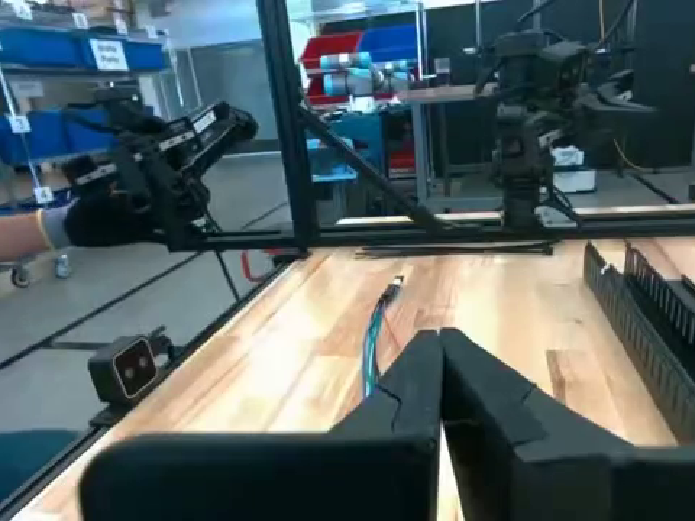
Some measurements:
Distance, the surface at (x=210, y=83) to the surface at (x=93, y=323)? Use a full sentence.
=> The estimated distance from the surface at (x=93, y=323) to the surface at (x=210, y=83) is 2.46m.
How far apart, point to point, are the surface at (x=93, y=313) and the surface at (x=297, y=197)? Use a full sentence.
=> The estimated distance from the surface at (x=297, y=197) to the surface at (x=93, y=313) is 2.36m.
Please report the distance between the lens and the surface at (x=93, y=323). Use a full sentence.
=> Relative to the camera, the surface at (x=93, y=323) sits at a depth of 2.64m.
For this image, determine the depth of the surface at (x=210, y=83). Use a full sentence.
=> The z-distance from the camera to the surface at (x=210, y=83) is 4.21m.
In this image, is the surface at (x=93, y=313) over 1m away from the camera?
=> Yes
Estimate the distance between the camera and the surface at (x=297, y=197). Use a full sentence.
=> Looking through the camera, the surface at (x=297, y=197) is about 0.79m away.
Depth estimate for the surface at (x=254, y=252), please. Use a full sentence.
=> Measured from the camera, the surface at (x=254, y=252) is 0.86m away.
